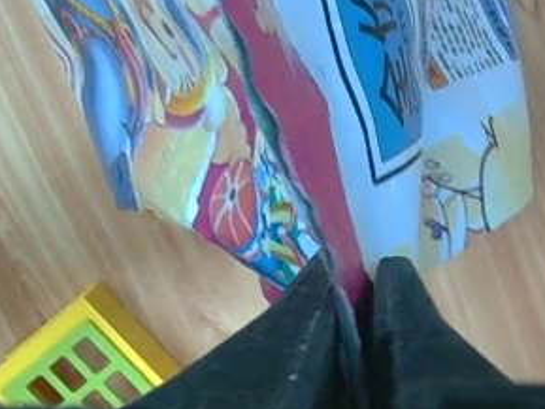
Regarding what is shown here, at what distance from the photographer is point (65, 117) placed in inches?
16.28

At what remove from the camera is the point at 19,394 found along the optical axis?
0.41 m

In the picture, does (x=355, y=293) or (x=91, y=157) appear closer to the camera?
(x=355, y=293)

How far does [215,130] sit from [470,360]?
0.11 meters

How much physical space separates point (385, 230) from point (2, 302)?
335 millimetres

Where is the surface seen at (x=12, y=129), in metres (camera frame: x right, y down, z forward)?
(-0.124, -0.037, 0.416)

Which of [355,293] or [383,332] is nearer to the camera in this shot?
[383,332]

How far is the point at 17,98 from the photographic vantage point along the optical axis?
0.41 m

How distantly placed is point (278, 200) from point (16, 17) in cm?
28.7

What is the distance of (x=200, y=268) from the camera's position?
426mm

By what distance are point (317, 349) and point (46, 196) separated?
339mm

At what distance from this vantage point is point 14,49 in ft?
1.34

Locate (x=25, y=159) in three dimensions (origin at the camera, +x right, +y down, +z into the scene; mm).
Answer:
(-119, -23, 419)

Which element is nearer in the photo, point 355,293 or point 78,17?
point 355,293

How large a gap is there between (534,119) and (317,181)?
0.993 ft

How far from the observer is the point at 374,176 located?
139mm

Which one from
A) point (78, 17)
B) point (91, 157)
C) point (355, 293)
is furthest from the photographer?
point (91, 157)

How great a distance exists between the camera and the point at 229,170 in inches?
7.14

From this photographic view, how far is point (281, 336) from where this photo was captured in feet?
0.34

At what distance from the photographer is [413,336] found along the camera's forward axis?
0.10 metres

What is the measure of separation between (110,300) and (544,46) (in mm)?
254

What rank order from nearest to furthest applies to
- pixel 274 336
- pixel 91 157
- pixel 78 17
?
1. pixel 274 336
2. pixel 78 17
3. pixel 91 157

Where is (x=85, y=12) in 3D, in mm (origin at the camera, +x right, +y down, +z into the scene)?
(-56, -59, 255)
